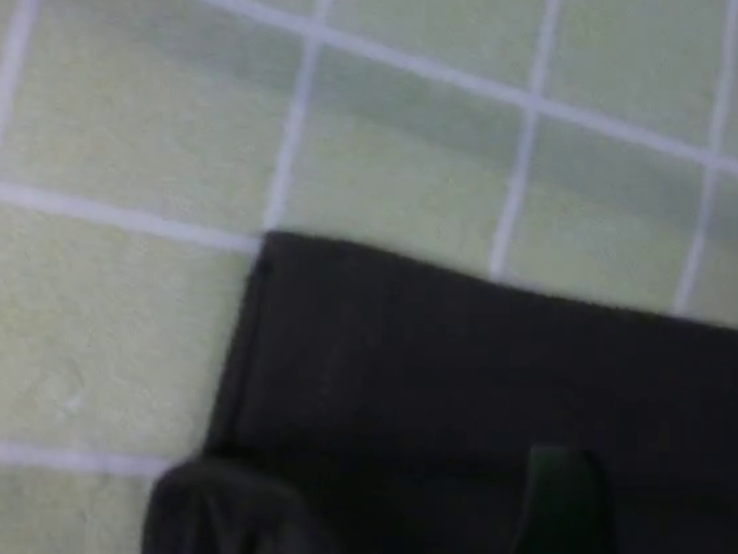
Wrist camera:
Is it more than 50 centimeters from the camera to the spot at [291, 320]? Answer in JSON. Answer: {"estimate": false}
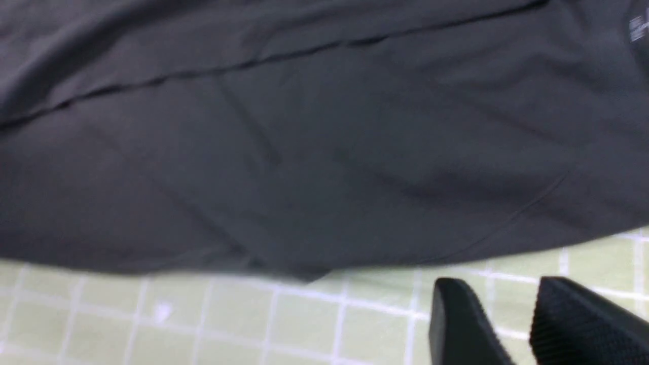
Is it more than 80 centimeters from the camera to the spot at [50, 111]? Answer in JSON. Answer: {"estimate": false}
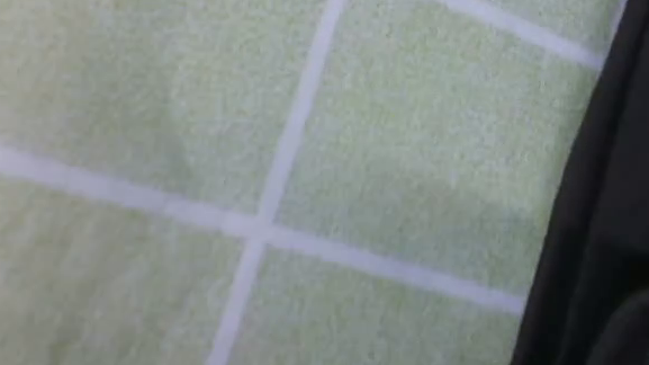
Is it more than 7 centimeters from the camera to the spot at [68, 70]? Answer in JSON. Answer: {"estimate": true}
